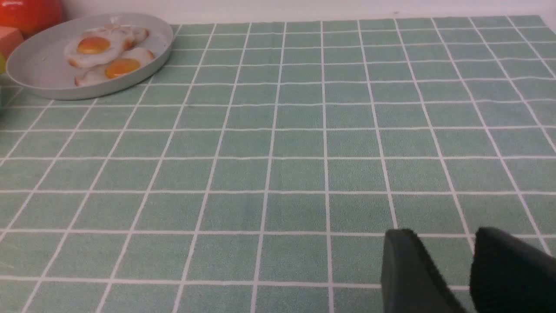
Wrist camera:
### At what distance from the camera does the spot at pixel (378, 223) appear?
It's about 11.5 inches away.

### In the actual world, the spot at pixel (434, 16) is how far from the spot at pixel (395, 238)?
They're about 20.4 inches apart.

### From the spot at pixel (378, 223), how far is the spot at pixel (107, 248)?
7.8 inches or so.

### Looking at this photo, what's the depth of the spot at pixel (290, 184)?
That's 12.7 inches.

